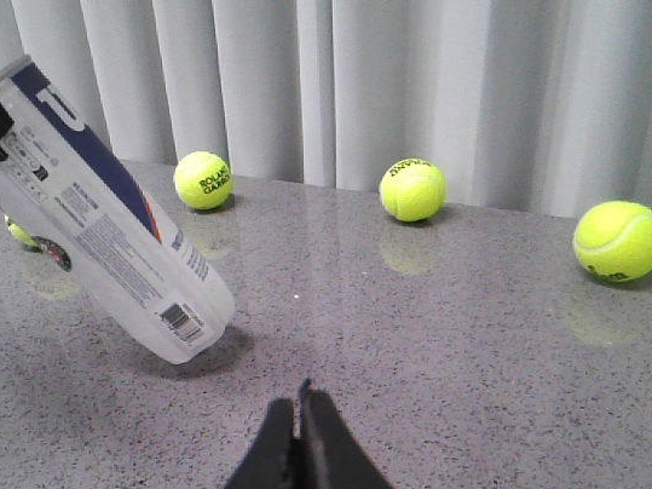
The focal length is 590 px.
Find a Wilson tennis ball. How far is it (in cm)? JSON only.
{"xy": [621, 239], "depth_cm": 47.9}
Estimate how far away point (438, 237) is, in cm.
60.9
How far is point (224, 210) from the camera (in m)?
0.712
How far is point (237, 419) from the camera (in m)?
0.383
